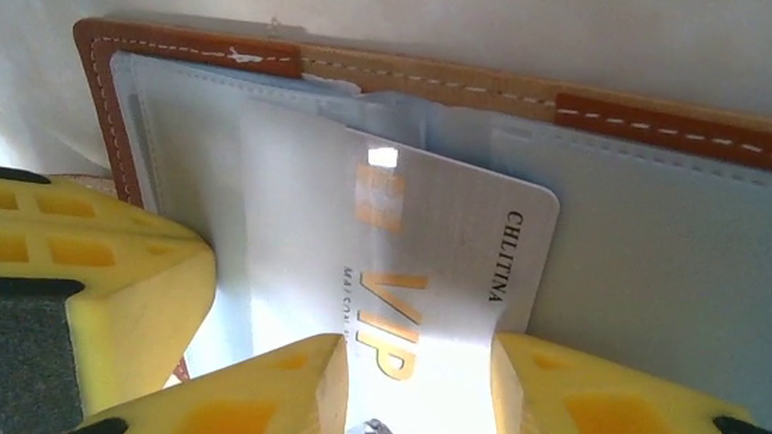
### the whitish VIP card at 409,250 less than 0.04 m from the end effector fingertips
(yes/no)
Yes.

